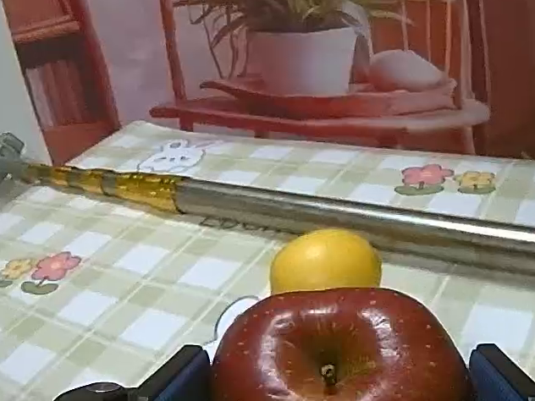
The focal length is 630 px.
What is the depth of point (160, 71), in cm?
84.0
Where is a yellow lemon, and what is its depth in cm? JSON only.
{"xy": [328, 257], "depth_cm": 33.5}
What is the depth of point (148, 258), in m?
0.46
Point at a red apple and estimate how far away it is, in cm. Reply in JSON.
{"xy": [338, 394], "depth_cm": 12.3}
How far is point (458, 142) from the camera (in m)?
0.74
